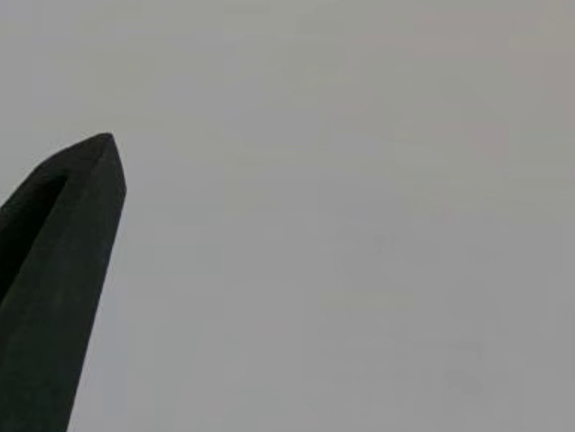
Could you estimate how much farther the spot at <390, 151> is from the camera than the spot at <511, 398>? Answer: approximately 9.0cm
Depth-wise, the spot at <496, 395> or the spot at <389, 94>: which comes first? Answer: the spot at <496, 395>
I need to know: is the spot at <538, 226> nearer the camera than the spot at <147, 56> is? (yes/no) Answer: yes
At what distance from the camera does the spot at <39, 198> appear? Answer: approximately 10.6cm
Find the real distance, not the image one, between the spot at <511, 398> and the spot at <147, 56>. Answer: approximately 24.4cm
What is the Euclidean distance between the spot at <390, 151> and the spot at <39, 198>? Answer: approximately 31.2cm
